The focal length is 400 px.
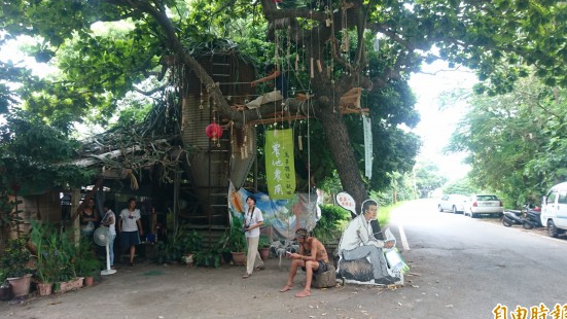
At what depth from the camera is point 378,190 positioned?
16915 millimetres

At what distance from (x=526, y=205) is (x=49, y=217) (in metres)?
20.2

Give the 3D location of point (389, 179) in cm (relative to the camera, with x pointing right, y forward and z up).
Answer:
(427, 1631, -81)

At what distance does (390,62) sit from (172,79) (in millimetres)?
6335

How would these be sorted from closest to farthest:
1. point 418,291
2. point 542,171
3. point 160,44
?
point 418,291, point 160,44, point 542,171

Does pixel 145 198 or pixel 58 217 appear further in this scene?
pixel 145 198

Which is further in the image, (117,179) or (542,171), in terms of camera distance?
(542,171)

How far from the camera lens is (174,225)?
10622 mm

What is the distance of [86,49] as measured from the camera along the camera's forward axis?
9.88 meters

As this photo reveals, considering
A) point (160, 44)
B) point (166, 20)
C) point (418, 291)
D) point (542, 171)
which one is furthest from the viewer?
point (542, 171)

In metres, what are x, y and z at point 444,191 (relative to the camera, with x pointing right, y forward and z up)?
(24.18, 61.10, -4.89)

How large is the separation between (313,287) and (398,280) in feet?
5.11

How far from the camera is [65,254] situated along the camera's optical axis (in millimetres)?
7620

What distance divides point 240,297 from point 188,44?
7612mm

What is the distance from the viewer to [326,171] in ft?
50.0

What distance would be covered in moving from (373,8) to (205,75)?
4506mm

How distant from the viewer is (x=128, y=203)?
36.1ft

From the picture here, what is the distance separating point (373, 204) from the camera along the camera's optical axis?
772 cm

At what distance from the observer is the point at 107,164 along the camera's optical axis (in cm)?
879

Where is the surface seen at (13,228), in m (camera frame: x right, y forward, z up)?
(-5.39, 7.94, -1.39)

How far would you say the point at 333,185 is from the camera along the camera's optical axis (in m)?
22.3

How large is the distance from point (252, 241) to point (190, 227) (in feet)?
9.41

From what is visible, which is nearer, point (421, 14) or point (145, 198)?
point (421, 14)
